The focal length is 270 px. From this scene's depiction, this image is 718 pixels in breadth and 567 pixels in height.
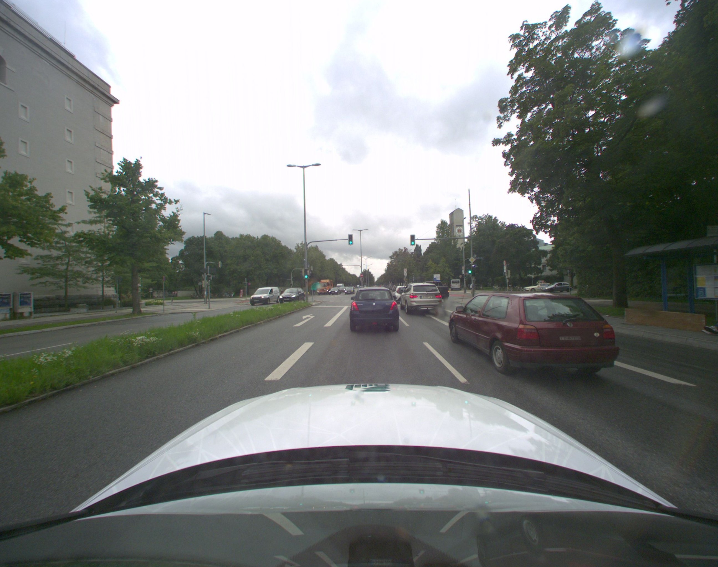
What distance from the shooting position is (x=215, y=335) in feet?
26.0

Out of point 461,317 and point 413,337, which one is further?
point 413,337

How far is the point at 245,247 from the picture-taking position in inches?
2374

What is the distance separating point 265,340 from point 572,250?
22472 millimetres

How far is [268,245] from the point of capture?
64280 millimetres

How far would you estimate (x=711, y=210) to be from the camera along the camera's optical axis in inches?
563

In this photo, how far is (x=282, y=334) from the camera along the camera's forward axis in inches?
343

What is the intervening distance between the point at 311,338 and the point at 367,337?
1648 millimetres

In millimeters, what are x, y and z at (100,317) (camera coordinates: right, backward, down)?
(-18005, -18325, 2374)

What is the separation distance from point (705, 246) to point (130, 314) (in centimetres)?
2838

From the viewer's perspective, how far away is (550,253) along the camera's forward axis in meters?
57.4

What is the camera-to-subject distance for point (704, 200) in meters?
13.9

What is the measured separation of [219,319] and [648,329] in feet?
43.2

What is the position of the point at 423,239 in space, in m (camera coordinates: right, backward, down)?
(5.44, -24.51, -3.82)

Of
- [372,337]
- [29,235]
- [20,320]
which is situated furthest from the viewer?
[20,320]

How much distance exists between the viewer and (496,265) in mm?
55616

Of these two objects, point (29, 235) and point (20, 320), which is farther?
point (20, 320)

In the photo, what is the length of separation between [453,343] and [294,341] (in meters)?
4.30

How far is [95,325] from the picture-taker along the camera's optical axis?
14960mm

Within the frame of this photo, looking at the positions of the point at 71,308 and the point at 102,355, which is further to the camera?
the point at 71,308

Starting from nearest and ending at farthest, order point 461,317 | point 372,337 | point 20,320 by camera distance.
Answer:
point 461,317 < point 372,337 < point 20,320

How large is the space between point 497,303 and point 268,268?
6269cm

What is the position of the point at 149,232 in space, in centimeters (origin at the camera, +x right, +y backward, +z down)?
(-1452, -1817, -329)
